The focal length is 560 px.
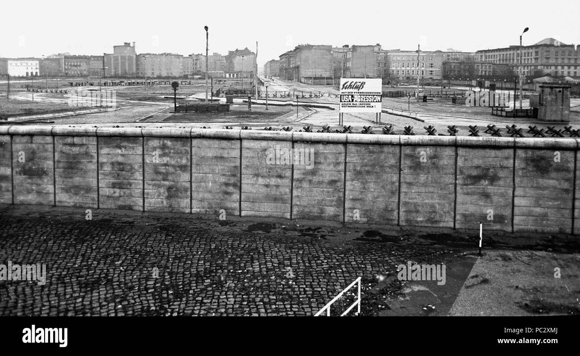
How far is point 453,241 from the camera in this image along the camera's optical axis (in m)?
16.0

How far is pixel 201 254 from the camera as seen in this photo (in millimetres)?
14203

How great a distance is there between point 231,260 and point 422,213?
270 inches

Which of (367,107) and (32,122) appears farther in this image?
(32,122)

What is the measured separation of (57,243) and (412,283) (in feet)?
30.9

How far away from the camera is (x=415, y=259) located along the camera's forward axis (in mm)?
13984

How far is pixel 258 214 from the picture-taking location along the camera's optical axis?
725 inches

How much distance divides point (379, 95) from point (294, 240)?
18.9m

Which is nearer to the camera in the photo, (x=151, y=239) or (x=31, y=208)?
(x=151, y=239)

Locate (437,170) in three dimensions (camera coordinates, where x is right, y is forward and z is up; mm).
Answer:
(4621, 17469, 231)

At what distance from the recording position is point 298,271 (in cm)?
1286

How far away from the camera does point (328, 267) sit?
1320 cm

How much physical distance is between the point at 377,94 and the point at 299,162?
15.9m

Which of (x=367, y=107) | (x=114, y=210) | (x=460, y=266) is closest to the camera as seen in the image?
(x=460, y=266)

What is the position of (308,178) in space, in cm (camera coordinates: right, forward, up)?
(62, 1820, -1)

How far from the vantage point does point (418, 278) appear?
12367 millimetres

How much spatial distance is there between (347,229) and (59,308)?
9.05m

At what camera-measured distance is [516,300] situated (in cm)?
1102

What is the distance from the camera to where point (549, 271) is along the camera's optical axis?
13.0 m

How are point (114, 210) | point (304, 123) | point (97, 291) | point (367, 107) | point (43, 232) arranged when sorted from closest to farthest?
1. point (97, 291)
2. point (43, 232)
3. point (114, 210)
4. point (367, 107)
5. point (304, 123)

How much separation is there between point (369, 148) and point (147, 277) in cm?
856

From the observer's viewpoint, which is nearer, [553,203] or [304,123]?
[553,203]

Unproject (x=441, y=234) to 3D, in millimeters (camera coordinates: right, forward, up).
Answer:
(4534, 16688, -1708)
